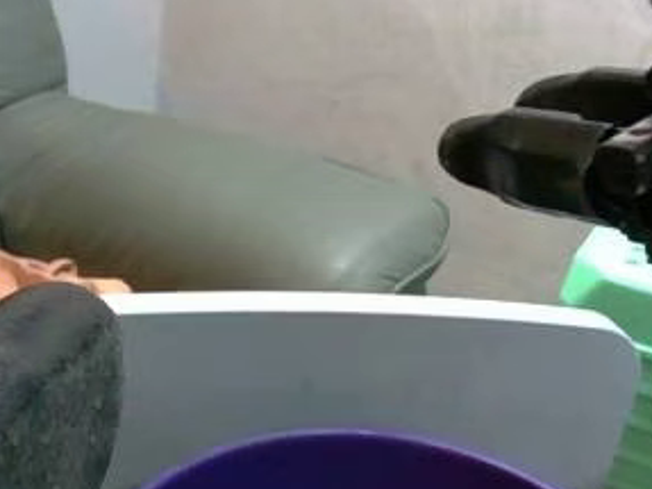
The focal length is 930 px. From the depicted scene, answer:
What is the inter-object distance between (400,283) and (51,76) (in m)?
0.58

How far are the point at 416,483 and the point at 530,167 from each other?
0.34 m

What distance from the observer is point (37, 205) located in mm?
1042

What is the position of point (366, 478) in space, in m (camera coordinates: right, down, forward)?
(0.025, 0.138, 0.543)

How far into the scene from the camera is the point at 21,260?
97.6cm

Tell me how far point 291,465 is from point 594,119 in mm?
334

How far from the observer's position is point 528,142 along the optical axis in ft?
0.80

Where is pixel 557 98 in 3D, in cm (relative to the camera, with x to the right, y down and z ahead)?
(6.6, -4.1, 26.5)

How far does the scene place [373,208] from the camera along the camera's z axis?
3.079 feet

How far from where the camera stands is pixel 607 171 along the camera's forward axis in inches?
8.72

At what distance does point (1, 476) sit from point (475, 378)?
1.807ft

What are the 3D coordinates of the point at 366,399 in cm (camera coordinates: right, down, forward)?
(2.7, 9.9, 59.1)

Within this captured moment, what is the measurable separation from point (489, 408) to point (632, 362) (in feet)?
0.34

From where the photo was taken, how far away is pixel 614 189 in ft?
0.73

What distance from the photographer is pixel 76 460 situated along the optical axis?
0.09m

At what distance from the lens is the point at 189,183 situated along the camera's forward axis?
0.97 meters

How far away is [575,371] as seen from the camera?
24.09 inches
